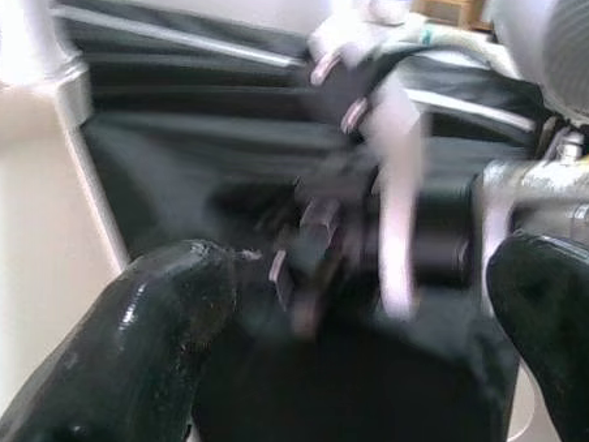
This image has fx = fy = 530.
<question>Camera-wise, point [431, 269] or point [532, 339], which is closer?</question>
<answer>Point [532, 339].</answer>
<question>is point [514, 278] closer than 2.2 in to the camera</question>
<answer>Nope.</answer>
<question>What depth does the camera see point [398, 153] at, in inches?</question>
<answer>About 8.1 in.</answer>
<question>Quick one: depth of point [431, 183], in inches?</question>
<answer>About 8.5 in.</answer>
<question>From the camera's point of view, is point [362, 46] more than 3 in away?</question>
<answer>Yep.</answer>
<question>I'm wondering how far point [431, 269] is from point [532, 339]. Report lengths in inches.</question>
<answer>About 5.4 in.</answer>
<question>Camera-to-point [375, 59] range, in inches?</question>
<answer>About 7.9 in.</answer>
